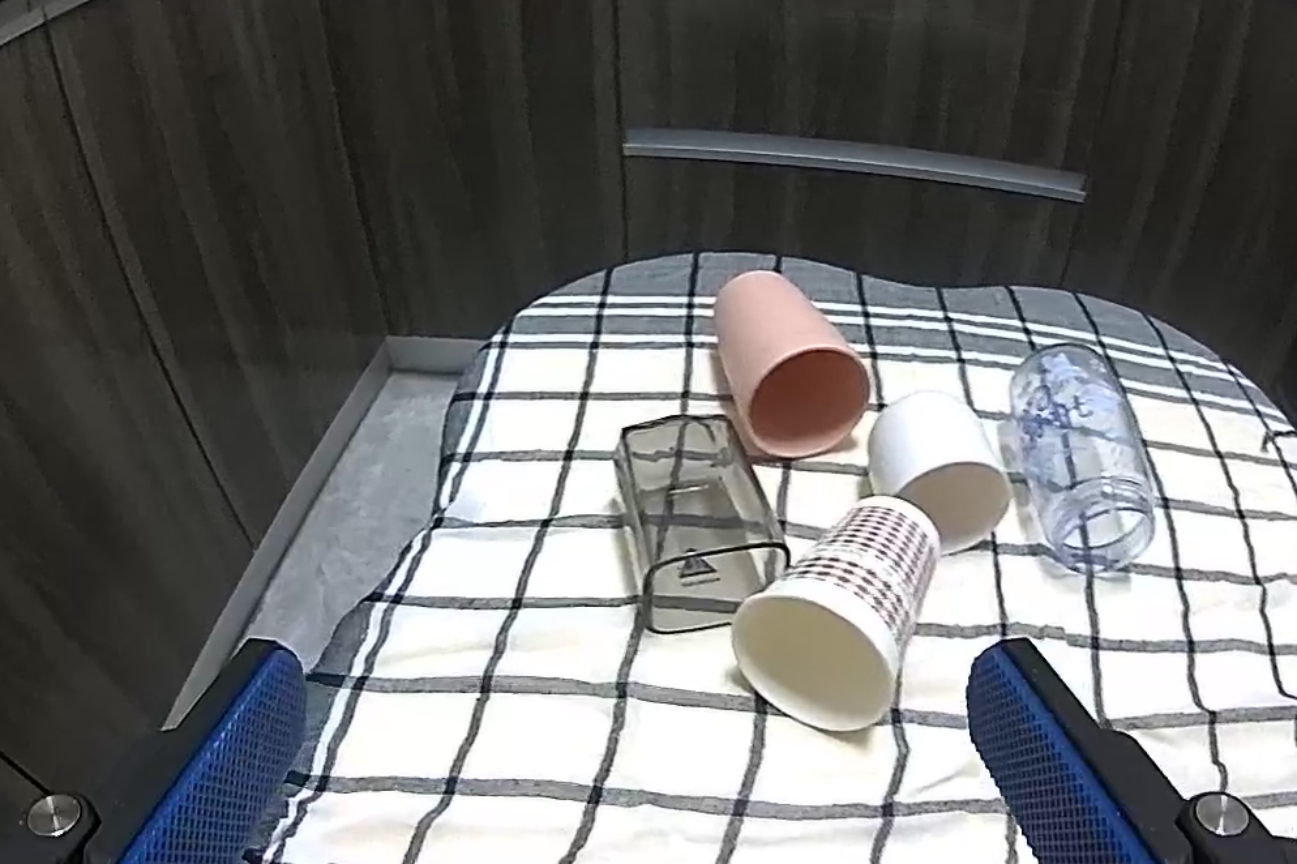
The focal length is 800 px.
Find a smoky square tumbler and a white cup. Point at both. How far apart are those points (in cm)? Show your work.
Smoky square tumbler: pixel (700, 520), depth ~ 39.0 cm
White cup: pixel (941, 467), depth ~ 35.2 cm
Difference in the image plane ~ 11.3 cm
Depth difference = 39.0 - 35.2 = 3.8 cm
Straight-line distance = sqrt(difference in the image plane**2 + depth difference**2) = sqrt(11.3**2 + 3.8**2) = 11.9 cm
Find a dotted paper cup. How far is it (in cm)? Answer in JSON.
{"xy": [837, 617], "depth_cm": 28.8}
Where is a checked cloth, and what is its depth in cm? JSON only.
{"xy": [647, 839], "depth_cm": 28.5}
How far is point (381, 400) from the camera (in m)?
1.217
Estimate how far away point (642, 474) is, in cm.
41.5
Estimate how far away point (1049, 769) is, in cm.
8.1
